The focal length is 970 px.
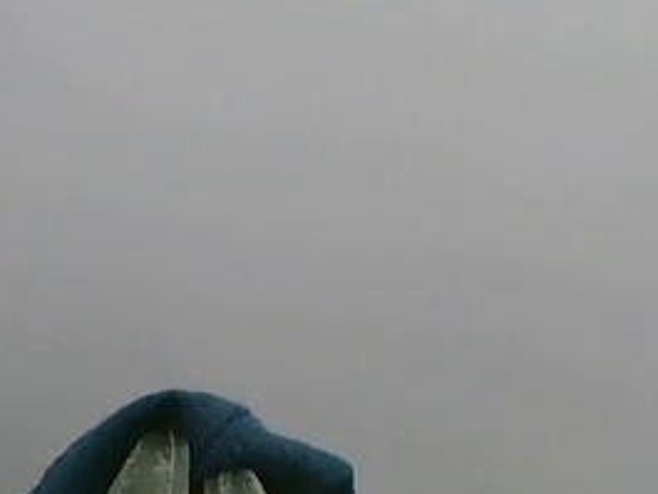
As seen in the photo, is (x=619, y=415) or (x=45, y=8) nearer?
(x=619, y=415)

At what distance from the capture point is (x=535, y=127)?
73.0 centimetres

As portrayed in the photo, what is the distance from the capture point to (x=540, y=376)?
0.736 metres

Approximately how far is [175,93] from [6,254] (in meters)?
0.203

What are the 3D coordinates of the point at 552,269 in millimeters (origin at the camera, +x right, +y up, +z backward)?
(160, -18, -732)

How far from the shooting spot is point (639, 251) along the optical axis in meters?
0.721

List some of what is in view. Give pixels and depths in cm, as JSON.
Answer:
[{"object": "fabric", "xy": [274, 460], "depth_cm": 13.1}]

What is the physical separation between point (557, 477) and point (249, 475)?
656 millimetres

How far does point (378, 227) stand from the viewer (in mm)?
753

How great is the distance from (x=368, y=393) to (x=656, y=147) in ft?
0.887

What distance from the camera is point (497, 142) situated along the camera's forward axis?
0.735 m

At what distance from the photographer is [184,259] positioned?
78.3 centimetres

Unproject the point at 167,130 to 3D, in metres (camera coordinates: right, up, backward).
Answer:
(-0.130, 0.093, -0.780)

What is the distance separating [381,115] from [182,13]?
0.177 m

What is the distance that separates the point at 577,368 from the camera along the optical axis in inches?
28.80

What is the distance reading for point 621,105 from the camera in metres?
0.720

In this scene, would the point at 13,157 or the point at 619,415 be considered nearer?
the point at 619,415
